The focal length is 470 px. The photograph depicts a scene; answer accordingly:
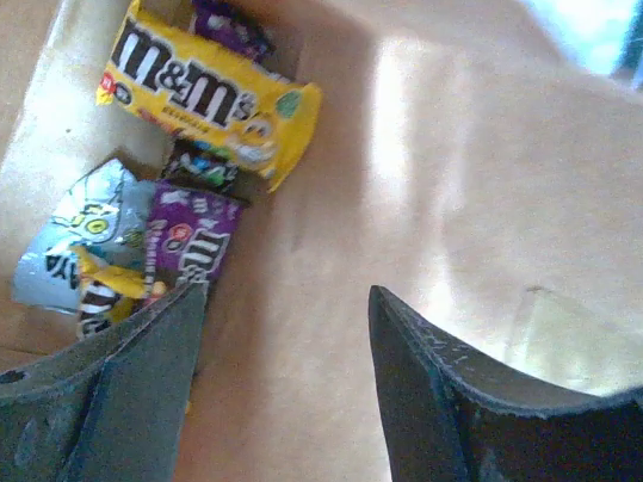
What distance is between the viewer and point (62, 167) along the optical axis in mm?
278

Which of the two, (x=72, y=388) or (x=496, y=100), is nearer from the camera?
(x=72, y=388)

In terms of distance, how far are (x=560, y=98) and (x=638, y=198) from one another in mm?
74

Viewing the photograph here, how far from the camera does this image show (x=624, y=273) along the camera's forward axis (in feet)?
0.929

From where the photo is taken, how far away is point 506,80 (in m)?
0.282

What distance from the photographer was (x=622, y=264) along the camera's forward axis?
11.13 inches

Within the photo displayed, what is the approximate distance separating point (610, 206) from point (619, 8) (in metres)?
0.113

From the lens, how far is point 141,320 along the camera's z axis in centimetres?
10.8

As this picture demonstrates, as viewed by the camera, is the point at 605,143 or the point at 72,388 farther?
the point at 605,143

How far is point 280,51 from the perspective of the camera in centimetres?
29.2

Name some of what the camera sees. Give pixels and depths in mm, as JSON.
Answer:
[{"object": "silver-blue packet", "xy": [80, 239], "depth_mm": 274}, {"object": "purple packet", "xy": [195, 230], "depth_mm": 271}]

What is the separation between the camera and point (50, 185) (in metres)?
0.277

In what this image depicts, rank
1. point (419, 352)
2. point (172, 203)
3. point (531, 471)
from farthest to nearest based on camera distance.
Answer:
point (172, 203), point (419, 352), point (531, 471)

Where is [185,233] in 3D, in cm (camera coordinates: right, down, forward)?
(-8.0, -0.5, 27.1)

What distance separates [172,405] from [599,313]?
26.7 centimetres

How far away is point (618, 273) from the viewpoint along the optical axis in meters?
0.284

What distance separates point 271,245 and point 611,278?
20.6 cm

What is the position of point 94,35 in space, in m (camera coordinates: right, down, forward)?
(-0.135, -0.123, 0.271)
